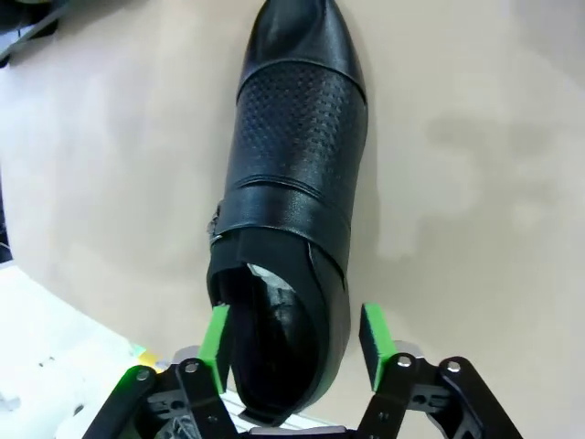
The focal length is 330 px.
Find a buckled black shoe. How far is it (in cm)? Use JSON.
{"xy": [279, 228], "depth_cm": 14.7}
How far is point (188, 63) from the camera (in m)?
0.245
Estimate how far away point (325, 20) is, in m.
0.167
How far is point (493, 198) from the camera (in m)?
0.181
